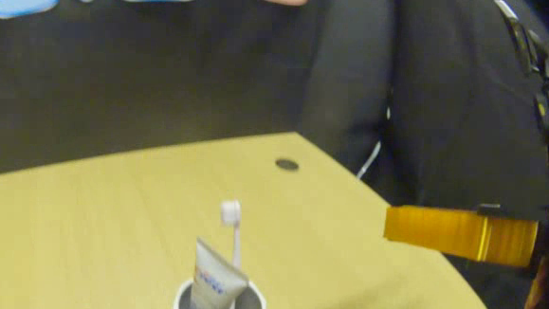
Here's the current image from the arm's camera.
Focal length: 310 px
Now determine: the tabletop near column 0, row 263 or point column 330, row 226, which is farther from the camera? point column 330, row 226
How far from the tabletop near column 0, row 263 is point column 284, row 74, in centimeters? 68.8 cm
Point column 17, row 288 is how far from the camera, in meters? 0.242 m
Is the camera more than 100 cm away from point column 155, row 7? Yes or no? no
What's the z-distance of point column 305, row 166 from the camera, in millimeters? 725 mm
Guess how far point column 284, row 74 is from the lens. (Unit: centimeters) 66.8 cm
